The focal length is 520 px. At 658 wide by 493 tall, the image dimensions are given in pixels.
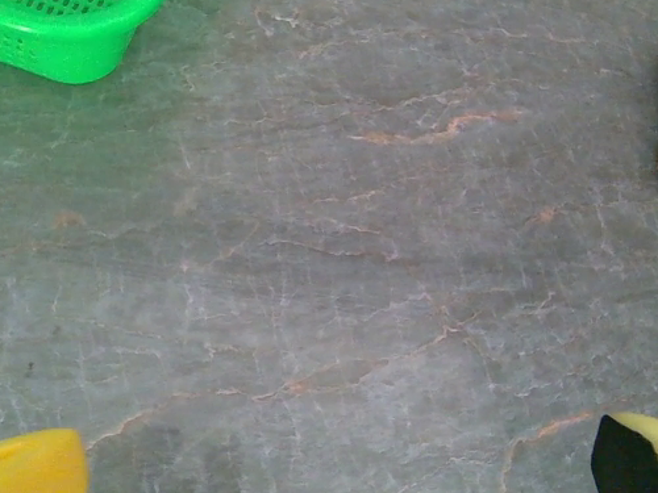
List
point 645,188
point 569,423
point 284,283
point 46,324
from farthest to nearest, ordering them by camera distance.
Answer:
point 645,188 > point 569,423 > point 284,283 > point 46,324

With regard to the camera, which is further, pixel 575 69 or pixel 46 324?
pixel 575 69

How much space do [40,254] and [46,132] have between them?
8.6 cm

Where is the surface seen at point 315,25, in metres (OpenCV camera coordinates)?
(-0.012, -0.190, 0.444)

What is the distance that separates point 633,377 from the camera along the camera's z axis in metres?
0.420

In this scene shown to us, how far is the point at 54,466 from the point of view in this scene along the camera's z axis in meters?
0.085

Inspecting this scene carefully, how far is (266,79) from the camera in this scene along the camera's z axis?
16.13 inches

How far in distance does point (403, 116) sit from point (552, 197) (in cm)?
15.3

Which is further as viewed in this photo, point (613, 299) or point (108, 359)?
point (613, 299)

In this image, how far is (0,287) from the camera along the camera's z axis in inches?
11.95

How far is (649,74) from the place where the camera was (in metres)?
0.568

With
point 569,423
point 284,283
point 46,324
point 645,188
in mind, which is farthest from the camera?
point 645,188

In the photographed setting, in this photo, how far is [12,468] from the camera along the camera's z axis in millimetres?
75

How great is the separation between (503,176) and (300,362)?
24.4cm

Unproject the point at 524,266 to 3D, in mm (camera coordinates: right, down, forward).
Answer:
(161, 16, 424)

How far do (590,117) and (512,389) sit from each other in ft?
0.970

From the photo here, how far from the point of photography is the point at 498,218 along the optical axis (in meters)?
0.433

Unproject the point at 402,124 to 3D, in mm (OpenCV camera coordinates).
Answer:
(62, -103, 436)

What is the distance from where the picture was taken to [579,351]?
1.352 feet

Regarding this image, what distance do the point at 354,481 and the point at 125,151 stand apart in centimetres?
26.7

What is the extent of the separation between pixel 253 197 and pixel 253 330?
9.6 cm

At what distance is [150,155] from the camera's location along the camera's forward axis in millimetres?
359
